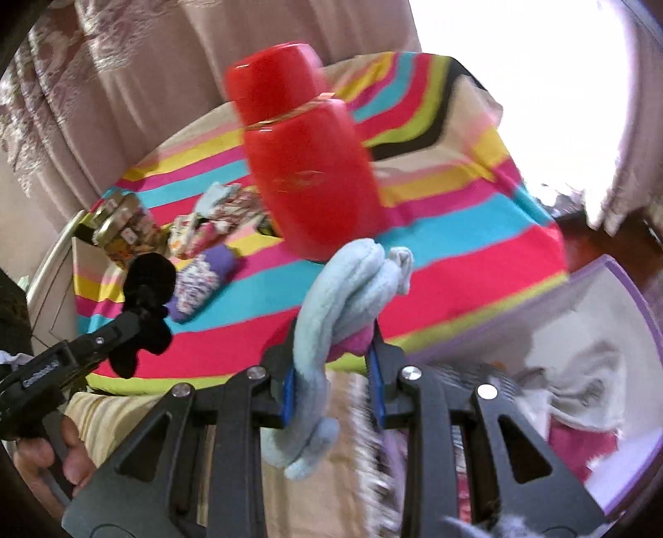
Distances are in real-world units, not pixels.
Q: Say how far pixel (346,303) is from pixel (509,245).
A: Approx. 24 centimeters
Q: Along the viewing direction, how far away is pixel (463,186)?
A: Approx. 31 centimeters
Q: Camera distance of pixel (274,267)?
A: Approx. 32 centimeters
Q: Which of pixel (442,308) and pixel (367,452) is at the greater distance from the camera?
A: Pixel (442,308)
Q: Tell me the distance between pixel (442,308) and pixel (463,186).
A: Approx. 19 centimeters
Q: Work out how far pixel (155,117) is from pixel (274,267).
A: Approx. 60 centimeters
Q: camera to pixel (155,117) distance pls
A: Approx. 49 centimeters
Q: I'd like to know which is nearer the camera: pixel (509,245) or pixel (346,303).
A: Pixel (346,303)
